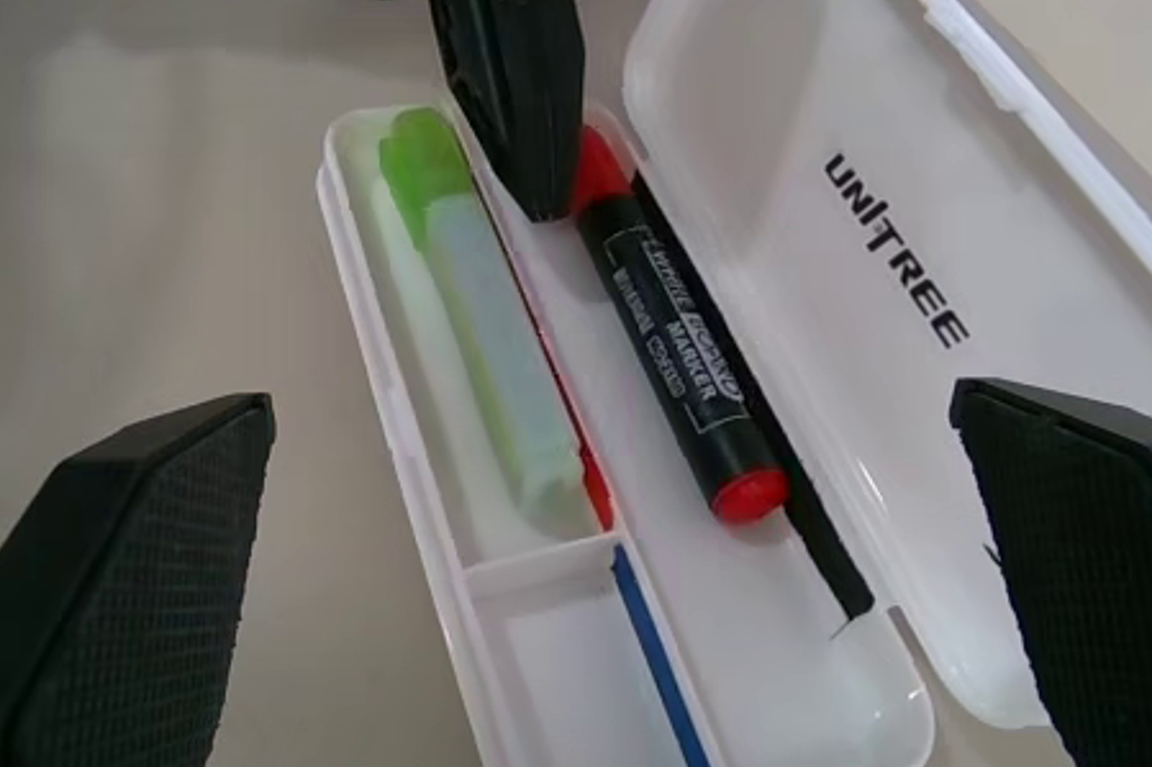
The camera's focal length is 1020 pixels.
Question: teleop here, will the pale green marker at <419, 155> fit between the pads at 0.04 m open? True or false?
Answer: true

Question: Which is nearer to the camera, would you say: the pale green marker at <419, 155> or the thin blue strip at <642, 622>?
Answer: the thin blue strip

